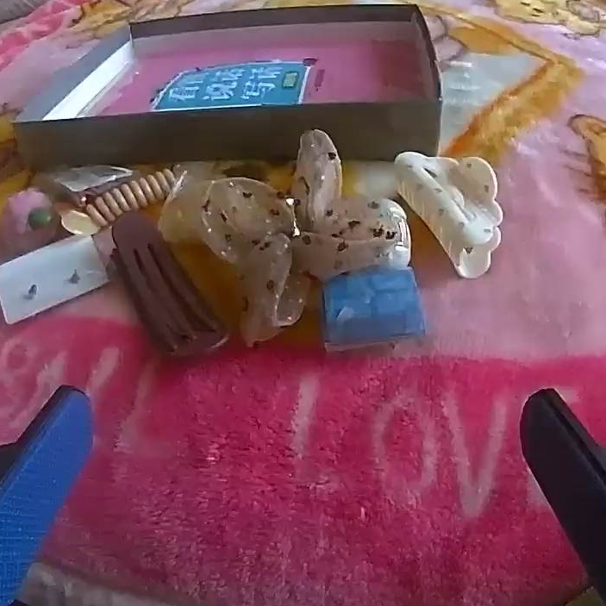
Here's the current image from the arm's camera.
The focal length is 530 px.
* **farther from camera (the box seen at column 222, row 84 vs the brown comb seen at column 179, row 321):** the box
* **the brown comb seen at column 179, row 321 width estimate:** 32 mm
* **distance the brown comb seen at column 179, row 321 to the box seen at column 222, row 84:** 251 mm
